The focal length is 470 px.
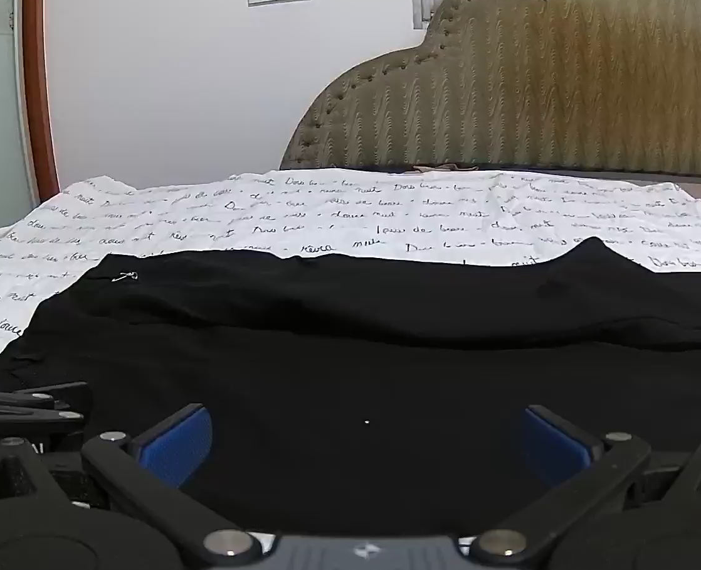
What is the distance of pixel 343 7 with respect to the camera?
1.077 metres

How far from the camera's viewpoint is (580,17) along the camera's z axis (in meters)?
1.010

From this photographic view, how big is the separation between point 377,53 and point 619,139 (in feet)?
2.337

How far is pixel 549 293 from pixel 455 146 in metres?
0.880

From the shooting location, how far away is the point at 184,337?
32.7 cm

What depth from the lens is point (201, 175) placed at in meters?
1.247

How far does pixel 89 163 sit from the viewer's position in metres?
1.247

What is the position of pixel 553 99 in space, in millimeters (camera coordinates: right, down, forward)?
(532, -497, 1091)

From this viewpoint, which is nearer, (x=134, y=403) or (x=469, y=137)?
(x=134, y=403)

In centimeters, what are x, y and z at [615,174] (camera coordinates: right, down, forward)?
(69.7, -29.9, 107.8)

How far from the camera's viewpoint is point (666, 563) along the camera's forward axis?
0.146ft

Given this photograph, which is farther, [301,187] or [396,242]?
[301,187]

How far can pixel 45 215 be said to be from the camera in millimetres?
711

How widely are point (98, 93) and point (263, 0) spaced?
0.561m

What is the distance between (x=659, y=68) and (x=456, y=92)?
647mm

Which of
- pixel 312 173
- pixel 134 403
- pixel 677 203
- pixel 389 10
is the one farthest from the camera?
pixel 389 10

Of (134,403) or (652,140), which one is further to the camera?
(652,140)

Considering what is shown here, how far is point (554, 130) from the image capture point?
1121mm

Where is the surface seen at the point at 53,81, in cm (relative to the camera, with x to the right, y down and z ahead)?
(-94.4, -64.4, 116.3)

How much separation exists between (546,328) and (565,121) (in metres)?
1.039

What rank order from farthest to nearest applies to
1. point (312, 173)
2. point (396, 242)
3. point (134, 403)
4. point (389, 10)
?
1. point (389, 10)
2. point (312, 173)
3. point (396, 242)
4. point (134, 403)

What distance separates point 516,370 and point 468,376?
0.102 ft

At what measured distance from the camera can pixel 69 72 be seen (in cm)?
115.4
